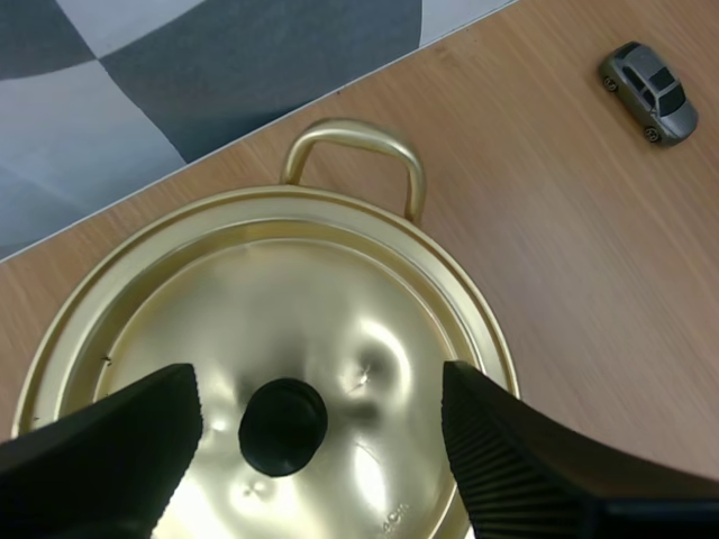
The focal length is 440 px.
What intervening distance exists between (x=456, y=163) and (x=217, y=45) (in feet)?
0.45

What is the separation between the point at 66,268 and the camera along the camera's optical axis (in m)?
0.22

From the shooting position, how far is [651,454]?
233 mm

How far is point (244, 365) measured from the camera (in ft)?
0.52

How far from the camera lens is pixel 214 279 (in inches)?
6.53

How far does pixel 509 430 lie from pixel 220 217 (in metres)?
0.13

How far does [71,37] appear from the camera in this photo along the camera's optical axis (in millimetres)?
153

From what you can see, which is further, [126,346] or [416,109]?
[416,109]

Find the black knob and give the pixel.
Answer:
[283, 426]

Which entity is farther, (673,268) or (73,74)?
(673,268)

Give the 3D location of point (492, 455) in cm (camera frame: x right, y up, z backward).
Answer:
(2.3, -3.5, -8.0)

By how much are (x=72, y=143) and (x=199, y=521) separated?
182 mm

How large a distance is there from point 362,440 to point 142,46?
172 mm

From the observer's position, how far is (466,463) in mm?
95

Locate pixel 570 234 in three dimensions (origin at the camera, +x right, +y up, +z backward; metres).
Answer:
(0.117, 0.020, -0.251)

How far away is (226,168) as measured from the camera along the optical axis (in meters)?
0.24

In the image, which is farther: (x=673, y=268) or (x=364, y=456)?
(x=673, y=268)

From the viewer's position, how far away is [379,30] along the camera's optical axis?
237 mm
